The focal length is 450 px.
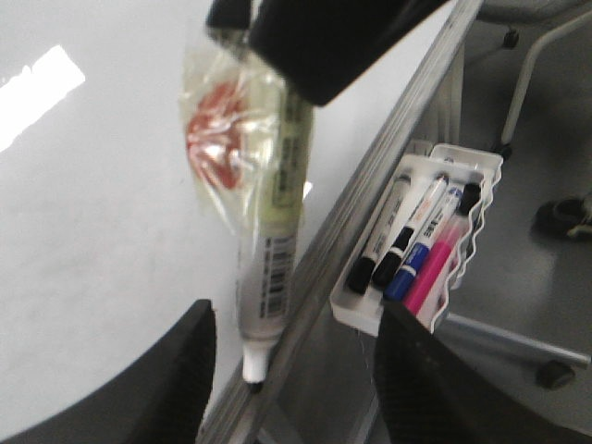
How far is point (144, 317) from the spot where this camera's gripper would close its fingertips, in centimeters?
8.7

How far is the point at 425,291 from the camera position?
395 mm

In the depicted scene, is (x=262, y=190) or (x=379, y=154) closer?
(x=262, y=190)

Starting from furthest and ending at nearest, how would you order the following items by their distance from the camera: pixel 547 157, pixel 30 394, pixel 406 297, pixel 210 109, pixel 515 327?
pixel 547 157 → pixel 515 327 → pixel 406 297 → pixel 30 394 → pixel 210 109

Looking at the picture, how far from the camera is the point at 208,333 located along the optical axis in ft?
0.349

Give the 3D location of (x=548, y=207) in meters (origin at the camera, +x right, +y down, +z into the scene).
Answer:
(0.738, 0.012, 1.347)

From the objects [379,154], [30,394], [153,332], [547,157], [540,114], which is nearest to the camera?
[30,394]

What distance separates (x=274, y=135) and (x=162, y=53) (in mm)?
159

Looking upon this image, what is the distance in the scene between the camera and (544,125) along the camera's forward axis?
1.588 m

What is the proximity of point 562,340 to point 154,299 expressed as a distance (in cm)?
116.1

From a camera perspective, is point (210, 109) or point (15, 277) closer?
point (210, 109)

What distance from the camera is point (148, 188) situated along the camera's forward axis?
19.7 centimetres

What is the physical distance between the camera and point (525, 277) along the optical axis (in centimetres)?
120.4

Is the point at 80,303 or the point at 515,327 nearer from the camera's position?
the point at 80,303

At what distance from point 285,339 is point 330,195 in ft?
0.269

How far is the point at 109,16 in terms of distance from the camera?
8.54 inches

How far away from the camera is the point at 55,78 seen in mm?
196

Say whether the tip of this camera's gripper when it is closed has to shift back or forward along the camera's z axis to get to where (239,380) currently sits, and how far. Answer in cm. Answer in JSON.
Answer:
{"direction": "forward", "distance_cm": 7.0}

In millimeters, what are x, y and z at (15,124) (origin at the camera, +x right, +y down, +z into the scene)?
(-112, -32, 183)

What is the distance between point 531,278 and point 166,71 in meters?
1.219

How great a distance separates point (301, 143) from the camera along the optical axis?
0.294 ft

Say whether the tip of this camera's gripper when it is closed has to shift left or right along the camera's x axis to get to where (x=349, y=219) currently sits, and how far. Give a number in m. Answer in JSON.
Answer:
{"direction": "right", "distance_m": 0.029}

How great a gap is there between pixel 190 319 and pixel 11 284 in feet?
0.342

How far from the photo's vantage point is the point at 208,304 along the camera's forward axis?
0.354 ft

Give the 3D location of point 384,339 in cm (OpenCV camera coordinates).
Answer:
(2.0, 3.2, 10.7)

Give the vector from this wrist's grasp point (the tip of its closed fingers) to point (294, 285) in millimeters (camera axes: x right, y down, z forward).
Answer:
(-1, 6, 102)

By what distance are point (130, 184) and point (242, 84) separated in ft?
0.406
